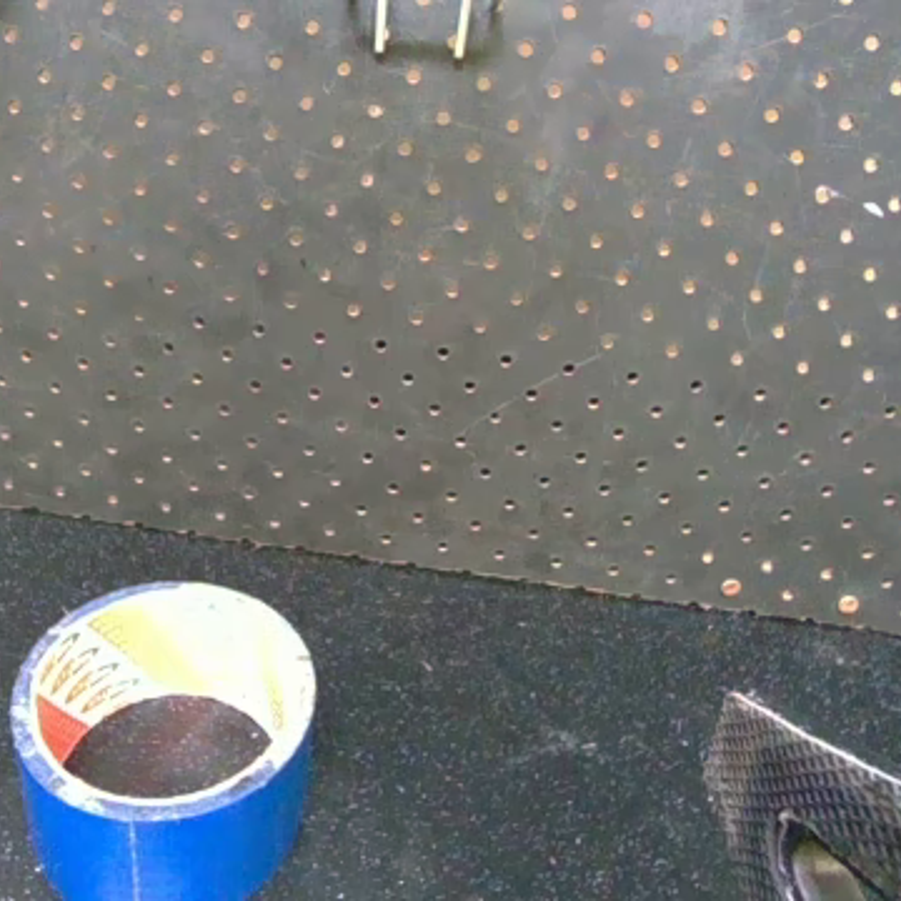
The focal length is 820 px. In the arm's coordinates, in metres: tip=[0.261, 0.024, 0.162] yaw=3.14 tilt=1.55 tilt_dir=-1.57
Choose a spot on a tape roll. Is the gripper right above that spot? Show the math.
Tape roll: at (171, 737)
Going straight down, the gripper lands: below the picture
Offset right in the picture ≈ -0.048 m
Offset up in the picture ≈ 0.131 m
Picture right, in the arm's axes = (cos(yaw), sin(yaw)) = (cos(3.14), sin(3.14)) = (-1.000, 0.002)
Picture up, in the arm's axes = (-sin(yaw), cos(yaw)) = (-0.002, -1.000)
Move = offset right · picture right + offset up · picture up = -0.048 · (-1.000, 0.002) + 0.131 · (-0.002, -1.000) = (0.048, -0.131) m
New position = tip + move = (0.261, 0.024) + (0.048, -0.131) = (0.309, -0.107) m
Length of the move = √(0.048² + (-0.131)²) = 0.140 m
Lined up (within 0.02 m)? 0.140 ≥ 0.02, so no
